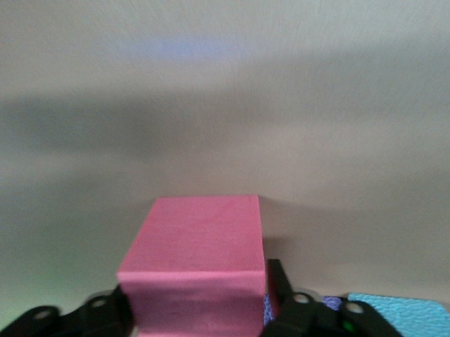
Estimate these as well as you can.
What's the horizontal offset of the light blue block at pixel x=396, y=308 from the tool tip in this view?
Right: 12.0 centimetres.

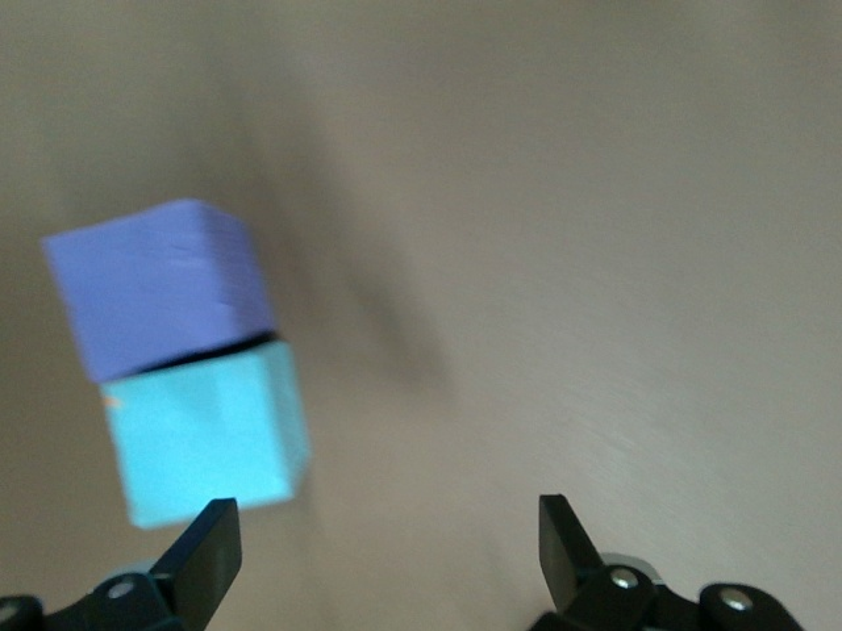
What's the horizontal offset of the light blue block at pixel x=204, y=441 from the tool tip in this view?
Left: 7.6 centimetres.

